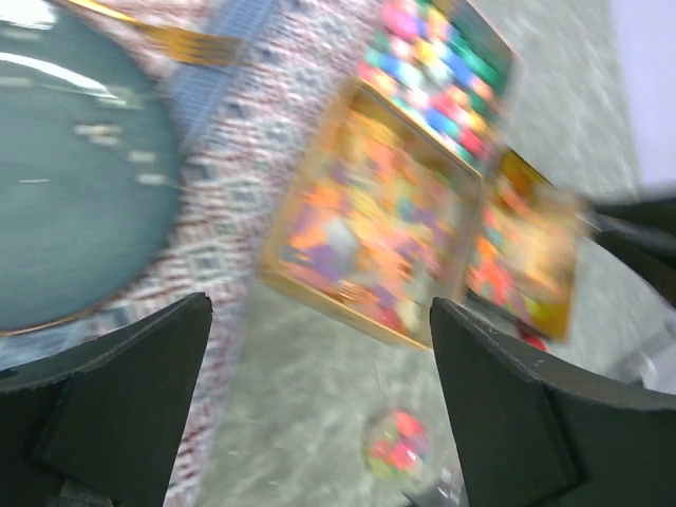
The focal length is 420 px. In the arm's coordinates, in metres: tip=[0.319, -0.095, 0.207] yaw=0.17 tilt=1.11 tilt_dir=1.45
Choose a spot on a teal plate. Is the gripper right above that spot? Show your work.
Teal plate: pixel (90, 157)
Where the gripper would land: (202, 309)
Error right in the picture ≈ -0.083 m
Error up in the picture ≈ 0.100 m
Picture right, in the arm's axes = (cos(yaw), sin(yaw)) = (cos(0.17), sin(0.17)) = (0.986, 0.169)
Picture up, in the arm's axes = (-sin(yaw), cos(yaw)) = (-0.169, 0.986)
Move = error right × picture right + error up × picture up = -0.083 × (0.986, 0.169) + 0.100 × (-0.169, 0.986) = (-0.099, 0.085) m
Goal = tip + move = (0.319, -0.095) + (-0.099, 0.085) = (0.220, -0.010) m
Length of the move = √((-0.099)² + 0.085²) = 0.130 m
Lined up (within 0.02 m)? 0.130 ≥ 0.02, so no
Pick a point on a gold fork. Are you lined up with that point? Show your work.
Gold fork: pixel (188, 47)
Where the gripper would land: (202, 309)
Error right in the picture ≈ -0.026 m
Error up in the picture ≈ 0.204 m
Picture right, in the arm's axes = (cos(yaw), sin(yaw)) = (cos(0.17), sin(0.17)) = (0.986, 0.169)
Picture up, in the arm's axes = (-sin(yaw), cos(yaw)) = (-0.169, 0.986)
Move = error right × picture right + error up × picture up = -0.026 × (0.986, 0.169) + 0.204 × (-0.169, 0.986) = (-0.060, 0.197) m
Goal = tip + move = (0.319, -0.095) + (-0.060, 0.197) = (0.259, 0.102) m
Length of the move = √((-0.060)² + 0.197²) = 0.206 m
Lined up (within 0.02 m)? 0.206 ≥ 0.02, so no
